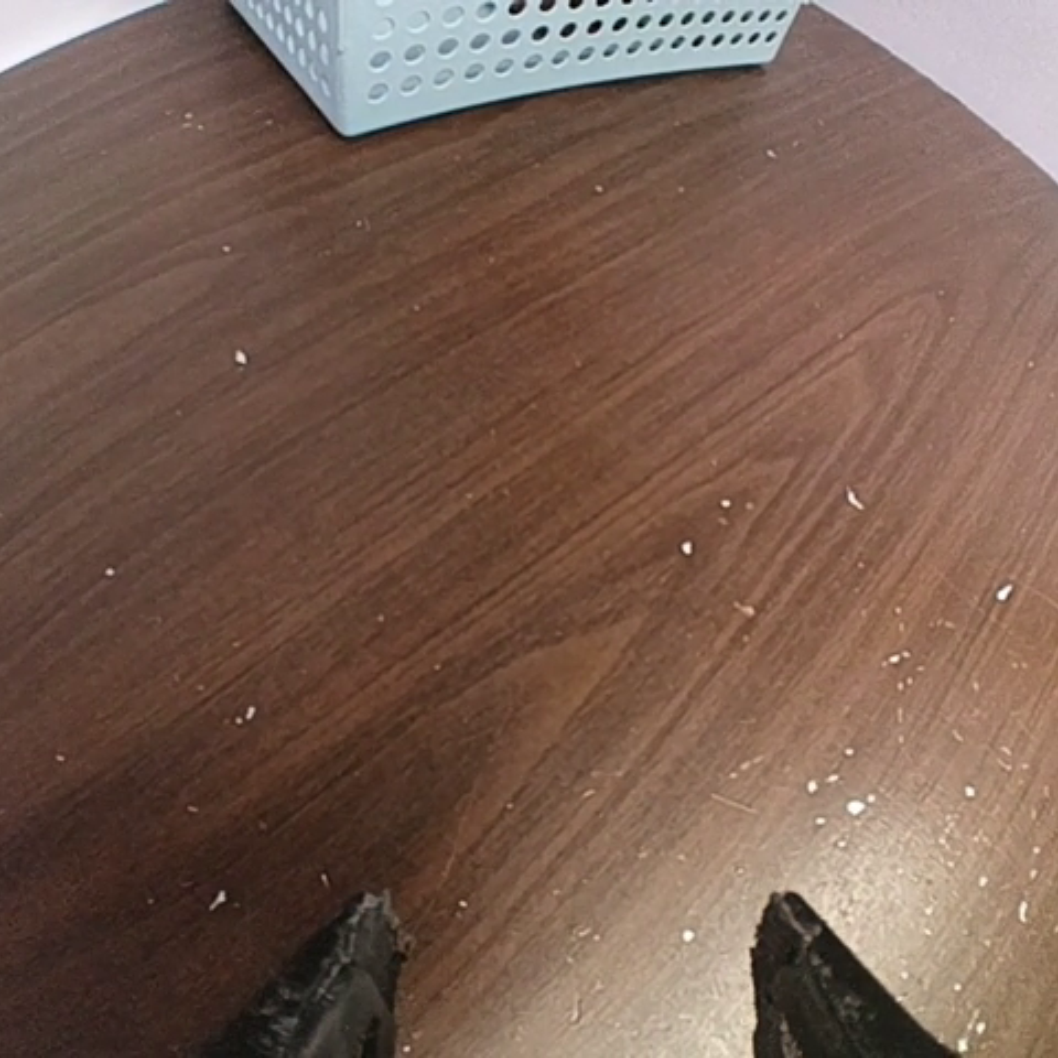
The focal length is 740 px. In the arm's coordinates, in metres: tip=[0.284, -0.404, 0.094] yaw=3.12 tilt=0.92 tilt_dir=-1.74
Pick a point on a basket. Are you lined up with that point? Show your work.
Basket: at (382, 65)
Going straight down, the gripper lands at: (508, 922)
Error right in the picture ≈ -0.070 m
Error up in the picture ≈ 0.280 m
Picture right, in the arm's axes = (cos(yaw), sin(yaw)) = (cos(3.12), sin(3.12)) = (-1.000, 0.022)
Picture up, in the arm's axes = (-sin(yaw), cos(yaw)) = (-0.022, -1.000)
Move = error right × picture right + error up × picture up = -0.070 × (-1.000, 0.022) + 0.280 × (-0.022, -1.000) = (0.064, -0.282) m
Goal = tip + move = (0.284, -0.404) + (0.064, -0.282) = (0.348, -0.686) m
Distance to move = √(0.064² + (-0.282)²) = 0.289 m
Lined up (within 0.02 m)? 0.289 ≥ 0.02, so no
